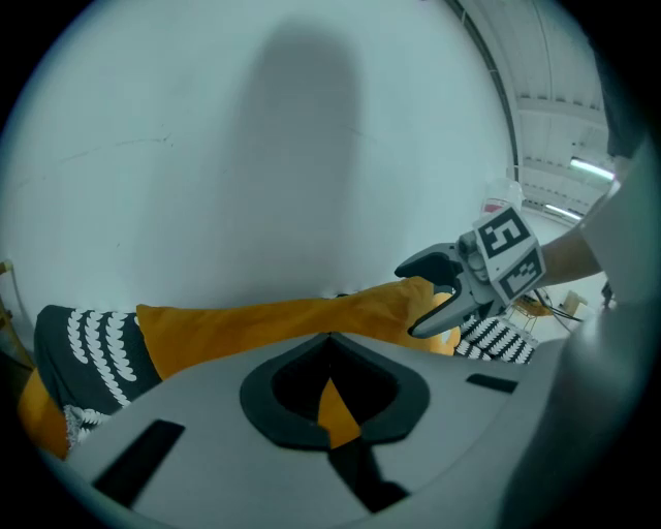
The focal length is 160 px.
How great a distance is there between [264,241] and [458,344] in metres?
0.882

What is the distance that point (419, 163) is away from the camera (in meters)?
0.378

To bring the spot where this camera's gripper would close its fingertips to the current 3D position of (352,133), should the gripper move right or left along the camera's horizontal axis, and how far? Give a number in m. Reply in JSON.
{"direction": "right", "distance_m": 0.037}

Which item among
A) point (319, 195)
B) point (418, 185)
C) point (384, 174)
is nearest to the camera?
point (319, 195)

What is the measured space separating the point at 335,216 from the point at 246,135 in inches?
8.42

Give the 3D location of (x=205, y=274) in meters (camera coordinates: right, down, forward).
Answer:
(-0.218, 0.027, 0.231)

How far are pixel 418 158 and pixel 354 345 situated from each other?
1.651ft

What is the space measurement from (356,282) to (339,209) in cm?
20.1

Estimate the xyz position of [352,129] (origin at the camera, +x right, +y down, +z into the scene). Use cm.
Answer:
(4.5, -25.8, 25.9)

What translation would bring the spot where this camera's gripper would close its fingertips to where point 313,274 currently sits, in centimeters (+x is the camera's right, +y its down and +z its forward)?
(-4.4, -1.9, 22.7)

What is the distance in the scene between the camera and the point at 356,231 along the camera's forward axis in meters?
0.352

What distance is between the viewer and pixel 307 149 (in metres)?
0.239

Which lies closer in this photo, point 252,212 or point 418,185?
point 252,212

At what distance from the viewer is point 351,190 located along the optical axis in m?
0.309

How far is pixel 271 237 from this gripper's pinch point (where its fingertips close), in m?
0.214

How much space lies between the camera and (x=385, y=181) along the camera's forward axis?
34.1 cm

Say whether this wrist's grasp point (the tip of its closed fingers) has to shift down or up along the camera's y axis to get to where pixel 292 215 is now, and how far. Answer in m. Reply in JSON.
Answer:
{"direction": "up", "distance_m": 0.131}

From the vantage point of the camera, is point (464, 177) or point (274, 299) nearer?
point (274, 299)

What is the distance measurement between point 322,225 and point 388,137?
0.878 ft

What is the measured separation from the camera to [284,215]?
0.867ft

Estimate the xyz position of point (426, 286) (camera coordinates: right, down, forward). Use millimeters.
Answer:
(221, 65, 324)

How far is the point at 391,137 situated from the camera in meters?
0.306

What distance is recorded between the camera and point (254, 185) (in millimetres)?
224

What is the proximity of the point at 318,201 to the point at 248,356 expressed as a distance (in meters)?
0.268

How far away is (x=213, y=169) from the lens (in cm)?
18.6

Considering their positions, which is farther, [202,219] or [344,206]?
[344,206]

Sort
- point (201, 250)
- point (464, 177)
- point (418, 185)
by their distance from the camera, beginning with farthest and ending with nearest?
point (464, 177) > point (418, 185) > point (201, 250)
